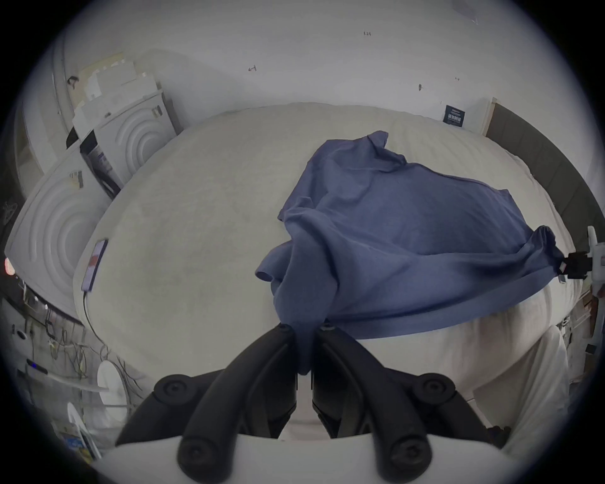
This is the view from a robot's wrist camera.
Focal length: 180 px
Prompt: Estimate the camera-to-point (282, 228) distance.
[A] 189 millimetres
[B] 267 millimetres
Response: B

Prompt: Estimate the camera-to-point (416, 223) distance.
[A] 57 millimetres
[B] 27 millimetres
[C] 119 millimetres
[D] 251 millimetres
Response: D

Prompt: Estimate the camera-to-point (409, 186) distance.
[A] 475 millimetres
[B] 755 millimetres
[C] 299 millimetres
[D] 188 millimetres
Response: C

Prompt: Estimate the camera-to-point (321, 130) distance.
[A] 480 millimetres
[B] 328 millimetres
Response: A

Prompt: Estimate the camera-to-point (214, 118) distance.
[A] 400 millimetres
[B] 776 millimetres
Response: B

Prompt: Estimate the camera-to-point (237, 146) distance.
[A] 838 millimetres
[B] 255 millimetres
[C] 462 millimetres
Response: C

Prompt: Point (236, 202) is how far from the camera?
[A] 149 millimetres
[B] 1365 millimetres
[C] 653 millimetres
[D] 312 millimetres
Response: D

